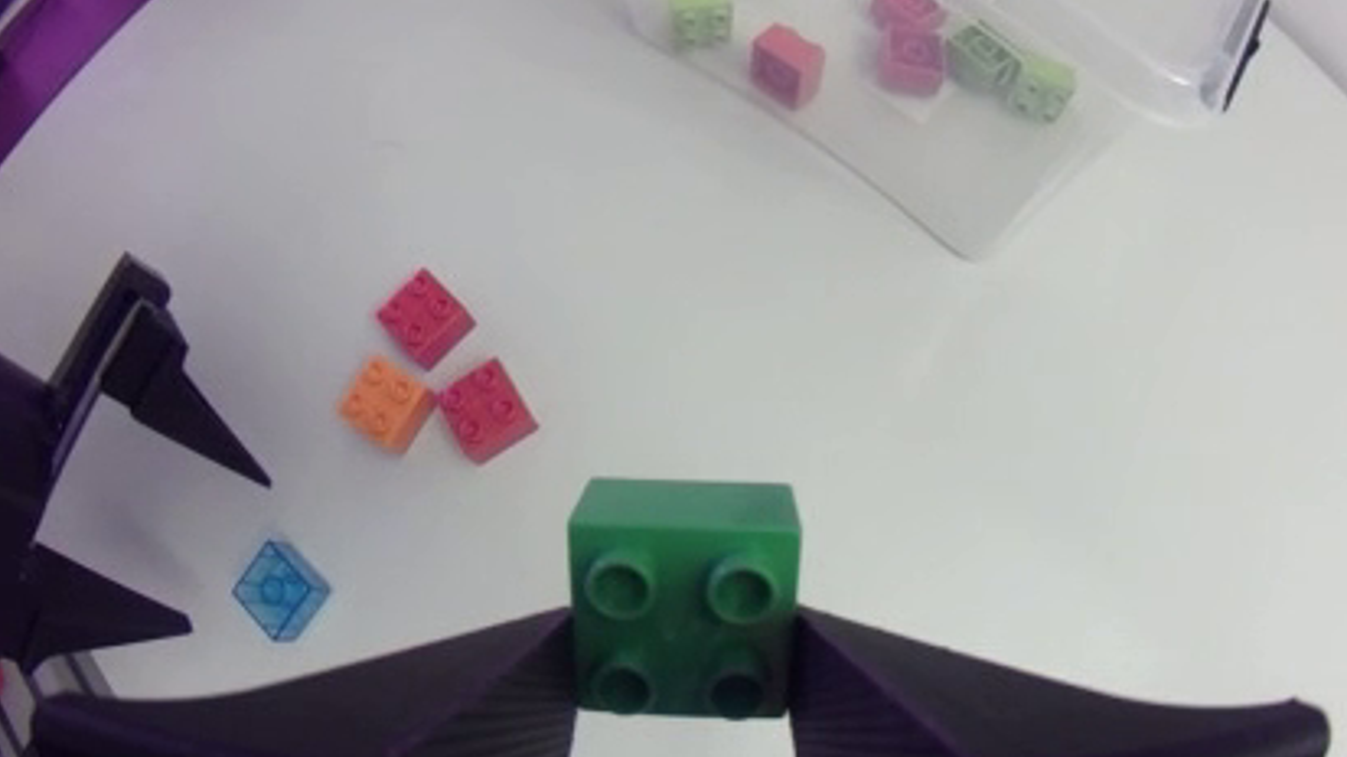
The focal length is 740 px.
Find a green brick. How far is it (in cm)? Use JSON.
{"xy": [686, 588], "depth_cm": 9.4}
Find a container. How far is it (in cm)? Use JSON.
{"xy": [1237, 27], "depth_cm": 18.3}
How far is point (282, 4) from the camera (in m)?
0.388
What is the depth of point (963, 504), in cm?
30.5
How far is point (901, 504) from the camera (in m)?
0.305
